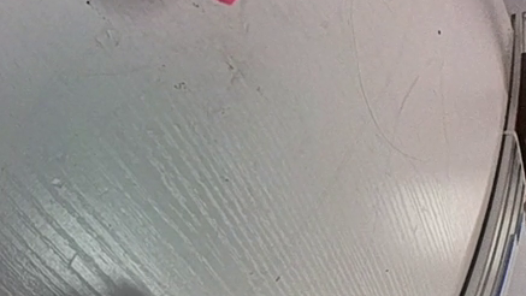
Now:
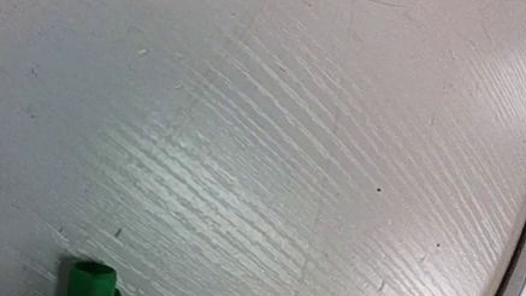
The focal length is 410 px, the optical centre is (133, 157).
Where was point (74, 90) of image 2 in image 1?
[273, 182]
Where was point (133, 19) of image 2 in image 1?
[302, 144]
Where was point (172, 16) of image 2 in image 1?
[319, 146]
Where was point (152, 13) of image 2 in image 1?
[311, 142]
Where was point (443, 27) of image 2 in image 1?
[428, 170]
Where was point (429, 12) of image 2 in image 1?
[422, 160]
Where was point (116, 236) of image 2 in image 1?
[276, 280]
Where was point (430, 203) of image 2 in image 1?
[409, 283]
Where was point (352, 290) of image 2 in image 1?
out of view
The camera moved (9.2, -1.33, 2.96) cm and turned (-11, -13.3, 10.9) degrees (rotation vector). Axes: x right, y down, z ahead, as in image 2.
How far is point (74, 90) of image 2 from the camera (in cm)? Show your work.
Match in image 1: (273, 182)
Lens distortion: small
Without the rotation = (273, 182) rotated by (11, 13.3, -10.9) degrees = (388, 61)
Parallax in x = 388 - 74 = 314 px
Pixels from centre = 388 - 133 = 255 px
Depth = (focal length * move right - pixels from centre * move ahead) / parallax = (410 * 9.2 - 255 * 2.96) / 314 = (3772 - 754.8) / 314 = 3017.2 / 314 = 9.6 cm
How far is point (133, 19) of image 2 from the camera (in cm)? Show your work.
Match in image 1: (302, 144)
Lens distortion: too large to triangulate
Depth ~ 9.5 cm
